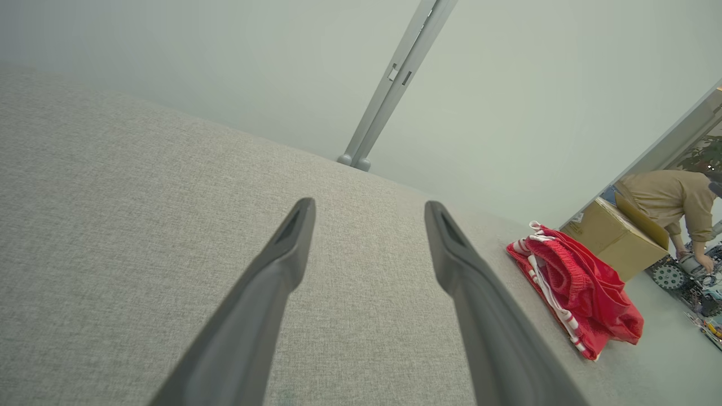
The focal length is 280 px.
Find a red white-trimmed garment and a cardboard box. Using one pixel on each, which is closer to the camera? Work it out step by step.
Red white-trimmed garment: at (577, 283), depth ~ 32.5 cm
Cardboard box: at (607, 233), depth ~ 96.0 cm
Comparison: 32.5 < 96.0
Closer to the camera: red white-trimmed garment
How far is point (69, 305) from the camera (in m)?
0.14
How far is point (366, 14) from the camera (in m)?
0.52
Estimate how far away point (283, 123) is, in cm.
61.6
